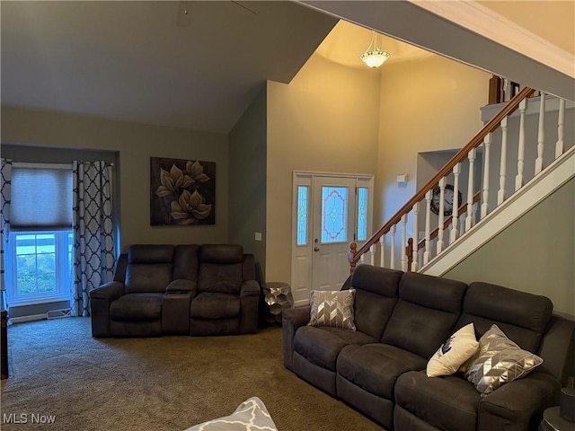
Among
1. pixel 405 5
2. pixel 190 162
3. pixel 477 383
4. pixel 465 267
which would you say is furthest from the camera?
pixel 190 162

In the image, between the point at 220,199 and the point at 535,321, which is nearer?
the point at 535,321

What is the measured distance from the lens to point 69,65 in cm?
408

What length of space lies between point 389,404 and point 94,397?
2.34 meters

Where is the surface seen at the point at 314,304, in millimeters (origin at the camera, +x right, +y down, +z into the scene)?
(263, 856, 3613)

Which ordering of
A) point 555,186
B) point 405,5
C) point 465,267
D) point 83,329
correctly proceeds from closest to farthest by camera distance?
point 405,5
point 555,186
point 465,267
point 83,329

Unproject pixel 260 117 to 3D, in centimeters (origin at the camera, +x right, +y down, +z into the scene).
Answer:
(-36, -133, 508)

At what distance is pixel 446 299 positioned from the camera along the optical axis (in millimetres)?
3021

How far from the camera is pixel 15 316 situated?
491 cm

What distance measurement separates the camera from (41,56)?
12.8ft

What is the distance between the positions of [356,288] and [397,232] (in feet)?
7.94

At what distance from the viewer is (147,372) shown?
354 cm

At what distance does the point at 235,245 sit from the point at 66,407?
8.79 ft

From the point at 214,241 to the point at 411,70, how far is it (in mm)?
4025

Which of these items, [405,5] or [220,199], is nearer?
[405,5]

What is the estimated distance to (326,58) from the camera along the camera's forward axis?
555 centimetres

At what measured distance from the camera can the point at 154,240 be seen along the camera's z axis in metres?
5.42

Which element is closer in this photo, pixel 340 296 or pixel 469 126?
pixel 340 296

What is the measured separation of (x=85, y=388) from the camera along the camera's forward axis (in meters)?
3.23

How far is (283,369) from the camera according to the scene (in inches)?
143

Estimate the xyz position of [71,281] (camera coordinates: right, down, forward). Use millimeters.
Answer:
(-2990, 914, 5219)

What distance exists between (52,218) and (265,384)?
12.1ft

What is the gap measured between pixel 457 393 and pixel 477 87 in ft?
13.8
